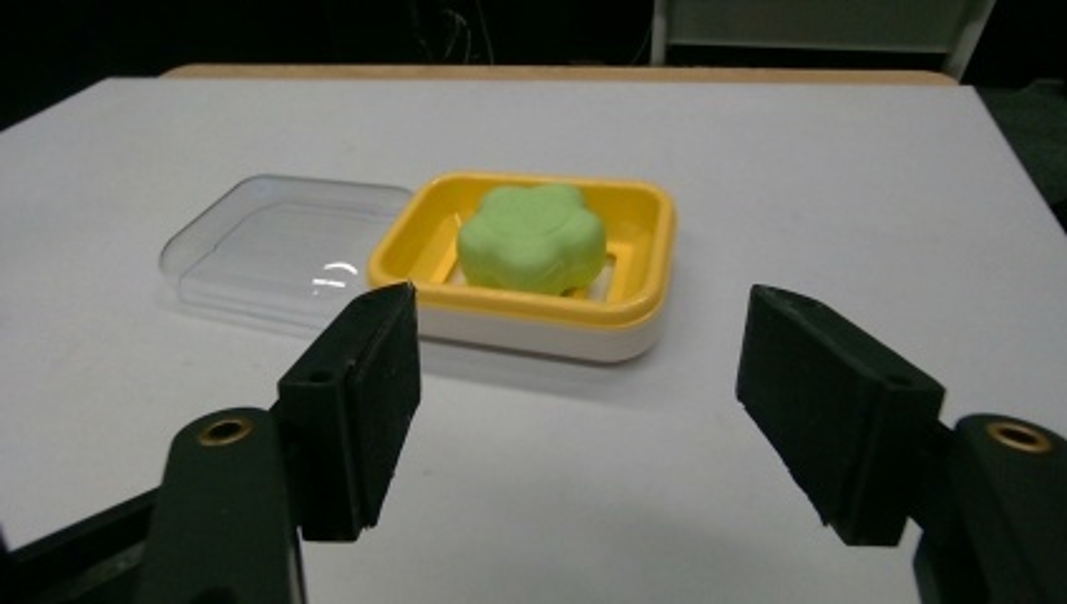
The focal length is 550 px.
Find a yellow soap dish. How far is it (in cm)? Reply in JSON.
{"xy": [595, 323], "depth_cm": 20.9}
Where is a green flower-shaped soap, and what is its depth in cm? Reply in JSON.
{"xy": [532, 245], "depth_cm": 22.3}
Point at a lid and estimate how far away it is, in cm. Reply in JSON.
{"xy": [265, 260], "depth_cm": 31.1}
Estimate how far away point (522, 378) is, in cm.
23.2
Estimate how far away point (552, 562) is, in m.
0.18
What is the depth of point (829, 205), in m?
0.30
